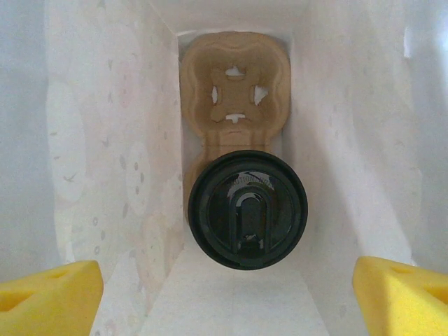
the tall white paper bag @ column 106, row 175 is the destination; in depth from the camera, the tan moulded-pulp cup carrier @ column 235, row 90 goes closer
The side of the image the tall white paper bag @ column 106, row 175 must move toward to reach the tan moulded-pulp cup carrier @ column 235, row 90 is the right.
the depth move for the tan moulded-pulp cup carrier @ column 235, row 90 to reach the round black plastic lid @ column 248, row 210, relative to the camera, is closer
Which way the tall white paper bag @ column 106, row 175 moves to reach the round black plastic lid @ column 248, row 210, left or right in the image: right.
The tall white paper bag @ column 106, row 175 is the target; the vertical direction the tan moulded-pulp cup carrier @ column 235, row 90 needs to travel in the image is down.
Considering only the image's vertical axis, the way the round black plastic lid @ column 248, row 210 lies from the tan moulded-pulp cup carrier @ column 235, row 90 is down.
